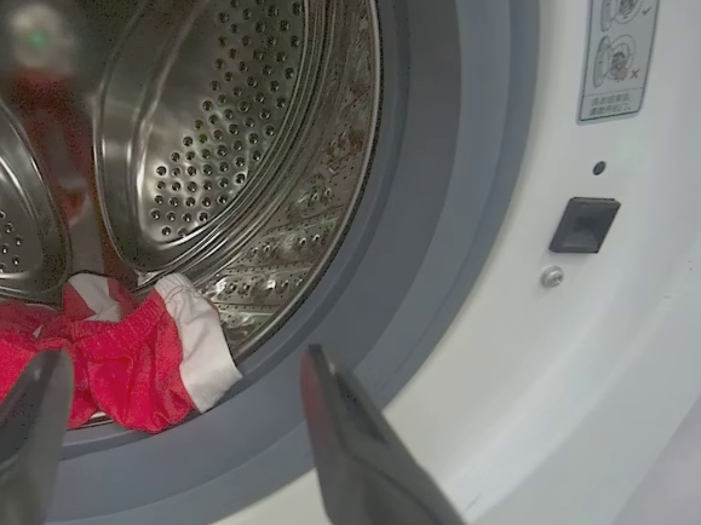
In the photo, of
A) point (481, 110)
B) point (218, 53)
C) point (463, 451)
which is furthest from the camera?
point (218, 53)

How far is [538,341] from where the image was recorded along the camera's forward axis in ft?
0.896

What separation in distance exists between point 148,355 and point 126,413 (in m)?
0.033

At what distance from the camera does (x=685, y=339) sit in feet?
0.922

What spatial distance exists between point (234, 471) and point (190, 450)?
28 mm

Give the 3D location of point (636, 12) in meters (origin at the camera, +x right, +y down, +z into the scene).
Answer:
(0.086, -0.077, 0.217)

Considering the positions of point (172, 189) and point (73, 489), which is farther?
point (172, 189)

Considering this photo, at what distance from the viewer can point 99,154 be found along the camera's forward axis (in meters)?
0.490

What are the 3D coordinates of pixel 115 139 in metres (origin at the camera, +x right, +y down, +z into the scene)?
(-0.199, -0.108, 0.490)

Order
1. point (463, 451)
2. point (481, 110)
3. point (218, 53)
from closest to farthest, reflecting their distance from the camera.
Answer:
point (481, 110) → point (463, 451) → point (218, 53)

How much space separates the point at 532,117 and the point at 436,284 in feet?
0.209

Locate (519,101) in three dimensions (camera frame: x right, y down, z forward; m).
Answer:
(0.052, -0.051, 0.216)

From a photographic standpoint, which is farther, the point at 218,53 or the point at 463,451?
the point at 218,53

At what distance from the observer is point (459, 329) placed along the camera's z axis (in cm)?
25.6

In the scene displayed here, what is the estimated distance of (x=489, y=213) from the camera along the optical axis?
22.9 cm

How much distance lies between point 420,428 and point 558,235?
0.320ft

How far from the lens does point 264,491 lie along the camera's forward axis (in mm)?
256

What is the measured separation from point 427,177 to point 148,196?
1.148ft

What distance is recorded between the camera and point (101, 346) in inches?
11.92

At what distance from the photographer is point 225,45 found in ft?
1.589

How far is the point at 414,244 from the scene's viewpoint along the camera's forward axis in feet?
0.760

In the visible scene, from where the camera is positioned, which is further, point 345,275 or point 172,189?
point 172,189

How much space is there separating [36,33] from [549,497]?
0.469 m
